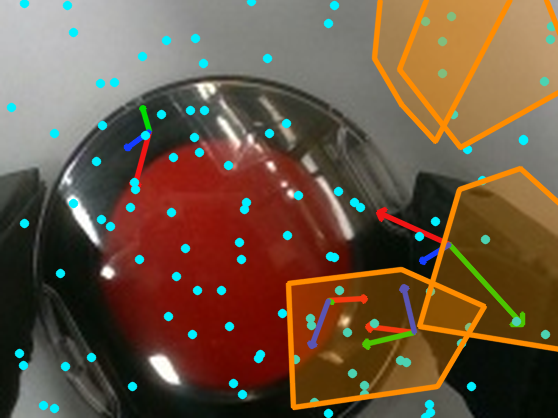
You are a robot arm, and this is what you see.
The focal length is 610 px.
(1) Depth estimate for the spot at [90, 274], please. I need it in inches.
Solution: 3.2
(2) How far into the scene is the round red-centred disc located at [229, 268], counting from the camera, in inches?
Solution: 3.3
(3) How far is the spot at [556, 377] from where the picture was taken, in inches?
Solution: 2.9
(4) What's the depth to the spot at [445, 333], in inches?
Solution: 3.5
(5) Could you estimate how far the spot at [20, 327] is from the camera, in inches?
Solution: 3.1
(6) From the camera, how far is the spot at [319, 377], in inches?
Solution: 3.3
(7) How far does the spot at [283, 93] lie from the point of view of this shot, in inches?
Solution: 3.4
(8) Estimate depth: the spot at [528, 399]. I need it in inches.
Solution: 2.9
